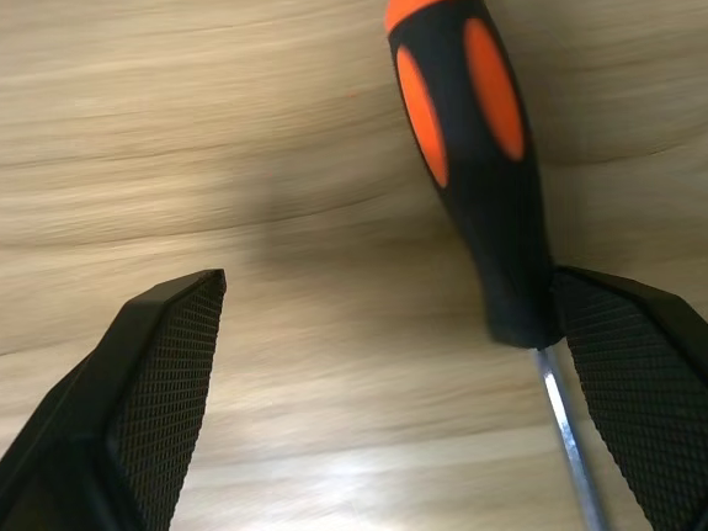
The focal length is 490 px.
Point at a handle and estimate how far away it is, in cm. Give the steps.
Pixel: (458, 90)
Edges: (432, 176), (530, 144)
Size in the image = sqrt((530 - 432)^2 + (176 - 144)^2) = 103 px
Actual size: about 2.1 cm
Distance from the camera = focal length * actual size / size in the image = 490 * 2.1 / 103 = 10.0 cm
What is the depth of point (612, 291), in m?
0.080
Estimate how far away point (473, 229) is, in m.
0.102
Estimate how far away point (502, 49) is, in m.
0.100
